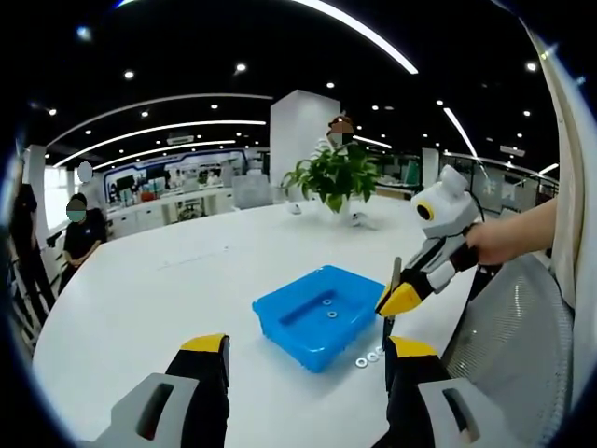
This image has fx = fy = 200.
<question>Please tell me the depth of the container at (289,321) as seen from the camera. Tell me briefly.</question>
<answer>About 28.6 centimetres.</answer>
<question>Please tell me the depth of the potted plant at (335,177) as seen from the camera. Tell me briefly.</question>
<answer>About 67.5 centimetres.</answer>
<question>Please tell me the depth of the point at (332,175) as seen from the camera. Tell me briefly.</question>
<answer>About 67.3 centimetres.</answer>
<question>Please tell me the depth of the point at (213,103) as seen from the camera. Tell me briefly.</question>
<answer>About 288.7 centimetres.</answer>
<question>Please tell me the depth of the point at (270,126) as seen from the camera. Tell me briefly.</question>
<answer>About 313.3 centimetres.</answer>
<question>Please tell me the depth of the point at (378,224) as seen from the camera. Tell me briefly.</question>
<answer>About 82.0 centimetres.</answer>
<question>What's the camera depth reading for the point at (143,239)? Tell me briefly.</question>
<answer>Around 66.2 centimetres.</answer>
